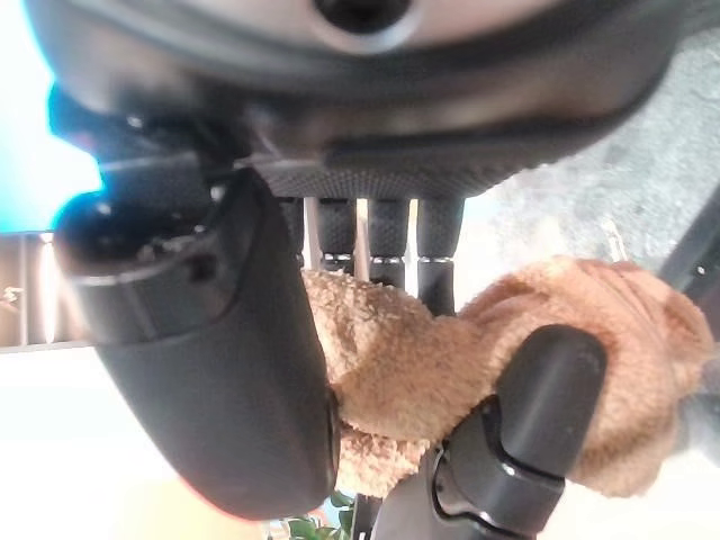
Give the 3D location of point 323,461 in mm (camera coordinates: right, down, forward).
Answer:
(-9, 45, 84)

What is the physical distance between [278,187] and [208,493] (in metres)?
0.074

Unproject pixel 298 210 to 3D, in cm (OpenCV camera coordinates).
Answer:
(-2.2, -2.5, 12.3)

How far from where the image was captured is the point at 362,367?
8.8cm

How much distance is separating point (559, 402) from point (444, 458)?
0.031m

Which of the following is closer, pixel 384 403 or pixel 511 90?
pixel 511 90

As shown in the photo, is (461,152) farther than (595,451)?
No

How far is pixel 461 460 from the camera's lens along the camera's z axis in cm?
8.1

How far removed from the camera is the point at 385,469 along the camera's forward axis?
0.097 metres

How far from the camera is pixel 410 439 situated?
0.088 metres

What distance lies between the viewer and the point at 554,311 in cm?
8.5

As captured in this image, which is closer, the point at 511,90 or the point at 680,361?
the point at 511,90

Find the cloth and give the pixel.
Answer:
(405, 360)

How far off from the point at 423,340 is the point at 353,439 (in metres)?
0.037

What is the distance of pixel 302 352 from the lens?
0.231 ft

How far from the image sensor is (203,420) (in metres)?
0.067

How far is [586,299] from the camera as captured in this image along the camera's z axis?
0.280 ft

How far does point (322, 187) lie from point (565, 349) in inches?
2.70
